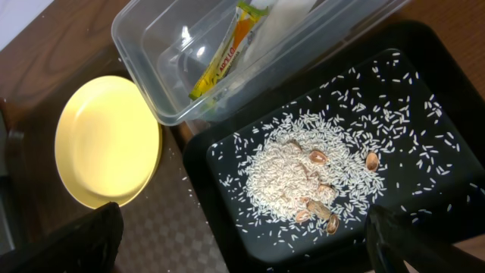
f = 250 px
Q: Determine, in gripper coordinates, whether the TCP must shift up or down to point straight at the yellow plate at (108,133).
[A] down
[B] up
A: A
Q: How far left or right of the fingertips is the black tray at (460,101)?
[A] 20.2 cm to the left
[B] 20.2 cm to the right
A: B
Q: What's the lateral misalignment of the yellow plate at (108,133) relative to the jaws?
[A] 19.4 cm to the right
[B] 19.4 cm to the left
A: B
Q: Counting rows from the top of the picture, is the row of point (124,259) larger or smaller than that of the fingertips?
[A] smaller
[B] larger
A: B
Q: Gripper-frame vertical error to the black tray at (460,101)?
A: 0.6 cm up
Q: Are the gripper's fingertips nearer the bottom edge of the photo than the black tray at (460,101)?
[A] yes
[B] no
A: A
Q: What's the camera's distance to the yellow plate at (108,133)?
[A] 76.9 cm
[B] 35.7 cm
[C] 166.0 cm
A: B
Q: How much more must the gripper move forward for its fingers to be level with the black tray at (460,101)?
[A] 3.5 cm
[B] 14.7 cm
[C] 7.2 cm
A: B
